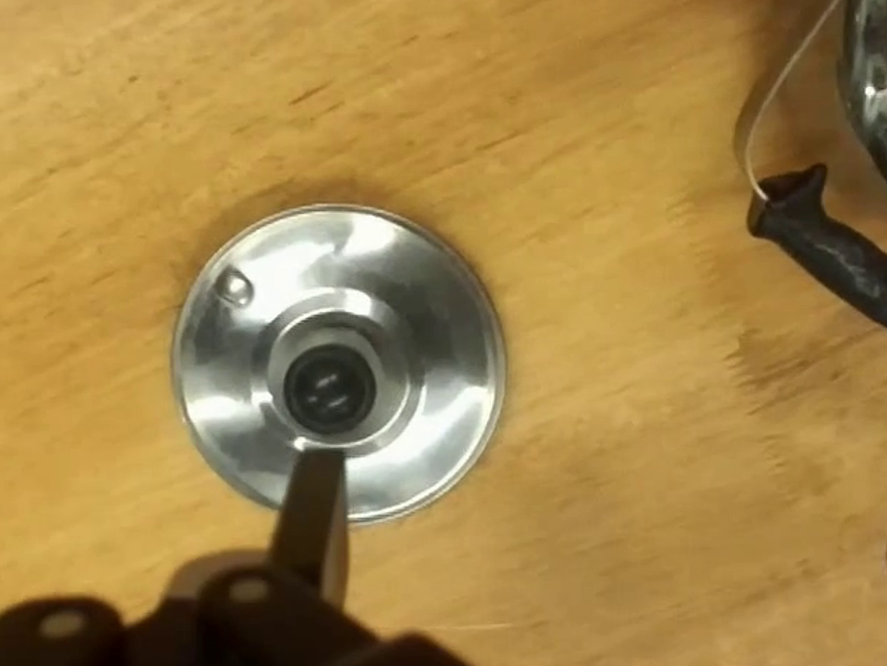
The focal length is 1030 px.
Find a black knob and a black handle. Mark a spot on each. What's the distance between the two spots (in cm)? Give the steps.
Black knob: at (326, 393), depth ~ 27.8 cm
Black handle: at (880, 281), depth ~ 23.5 cm
Difference across the image ~ 13.5 cm
Depth difference = 27.8 - 23.5 = 4.3 cm
Total distance = sqrt(difference across the image**2 + depth difference**2) = sqrt(13.5**2 + 4.3**2) = 14.2 cm
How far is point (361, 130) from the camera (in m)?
0.286
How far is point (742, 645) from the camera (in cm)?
33.0
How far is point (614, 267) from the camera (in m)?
0.298
